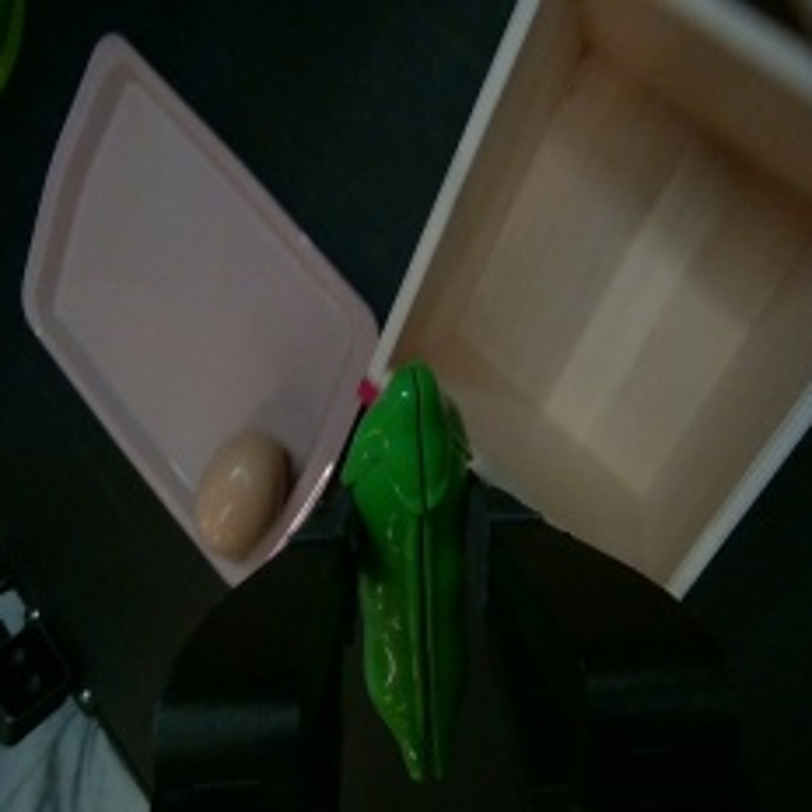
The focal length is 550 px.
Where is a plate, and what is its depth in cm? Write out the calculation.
Pixel: (162, 246)
Edge pixels: (56, 144), (325, 480)
Size in the image = √((325 - 56)² + (480 - 144)²) = 430 px
Real size ≈ 23.7 cm
Depth = focal length · real size / size in the image = 550 · 23.7 / 430 = 30.3 cm
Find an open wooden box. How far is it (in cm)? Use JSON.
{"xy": [652, 267], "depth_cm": 23.0}
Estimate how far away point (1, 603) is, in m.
0.425
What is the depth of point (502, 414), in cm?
23.2
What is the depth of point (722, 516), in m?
0.163
